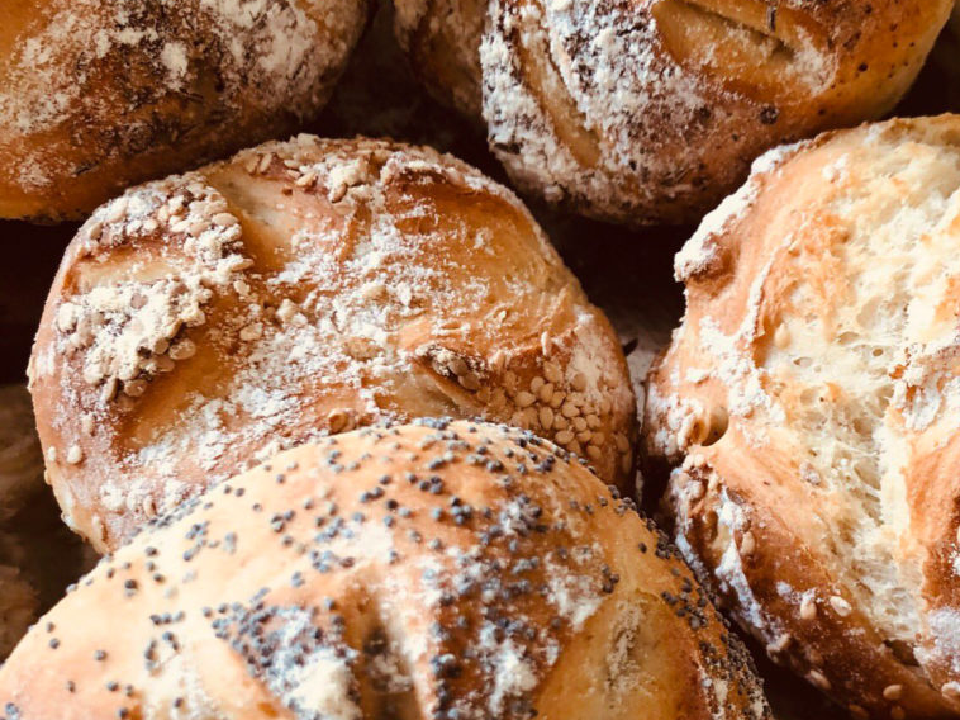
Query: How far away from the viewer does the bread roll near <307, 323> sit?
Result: I'd estimate 29.3 cm.
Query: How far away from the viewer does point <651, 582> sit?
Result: I'd estimate 27.0 cm.
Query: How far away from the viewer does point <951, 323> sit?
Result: I'd estimate 28.5 cm.
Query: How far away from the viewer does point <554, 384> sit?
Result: I'd estimate 30.4 cm.
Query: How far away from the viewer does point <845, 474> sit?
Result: I'd estimate 29.1 cm.
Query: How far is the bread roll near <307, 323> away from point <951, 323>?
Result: Roughly 9.7 cm in a straight line.
